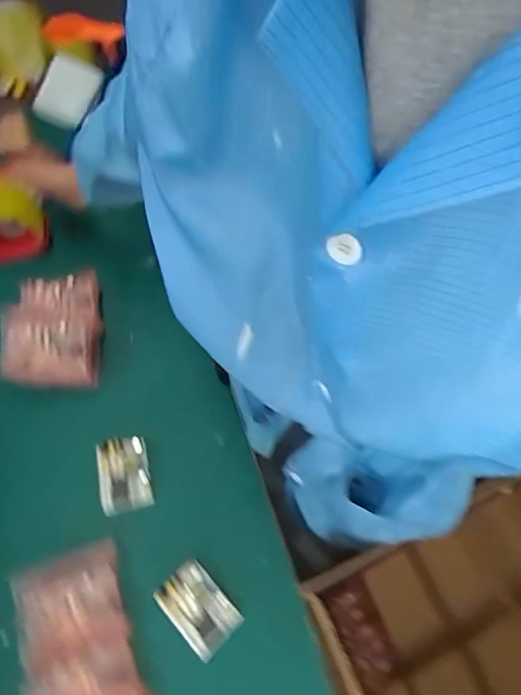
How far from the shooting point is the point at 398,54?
19.2 centimetres

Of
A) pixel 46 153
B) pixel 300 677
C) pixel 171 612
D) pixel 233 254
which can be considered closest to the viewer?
pixel 233 254

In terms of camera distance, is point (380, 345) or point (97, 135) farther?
point (97, 135)

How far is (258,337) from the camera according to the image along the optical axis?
356 millimetres

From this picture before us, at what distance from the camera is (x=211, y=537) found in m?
0.620

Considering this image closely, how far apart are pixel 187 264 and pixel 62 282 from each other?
463 mm

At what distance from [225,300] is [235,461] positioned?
1.258 ft

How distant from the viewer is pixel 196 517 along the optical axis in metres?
0.626

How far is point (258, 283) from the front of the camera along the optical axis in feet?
1.126

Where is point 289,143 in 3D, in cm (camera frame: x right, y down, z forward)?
(1.6, -11.2, 26.2)

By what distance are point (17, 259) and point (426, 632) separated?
0.972m

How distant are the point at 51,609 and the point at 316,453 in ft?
1.180

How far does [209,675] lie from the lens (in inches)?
22.91

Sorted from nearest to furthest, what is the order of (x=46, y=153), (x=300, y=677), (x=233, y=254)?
(x=233, y=254), (x=300, y=677), (x=46, y=153)

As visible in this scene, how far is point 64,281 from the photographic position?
0.733m

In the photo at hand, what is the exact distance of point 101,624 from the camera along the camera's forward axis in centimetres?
55.5

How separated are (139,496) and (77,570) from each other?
107mm

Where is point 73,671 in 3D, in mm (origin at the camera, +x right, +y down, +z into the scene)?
(-203, 350, 515)

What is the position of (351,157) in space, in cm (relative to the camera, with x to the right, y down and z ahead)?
(4.1, -8.5, 21.5)

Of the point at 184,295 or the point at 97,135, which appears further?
the point at 97,135

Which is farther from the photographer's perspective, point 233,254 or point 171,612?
point 171,612

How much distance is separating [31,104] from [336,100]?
102.2 cm

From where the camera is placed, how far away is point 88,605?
0.553m
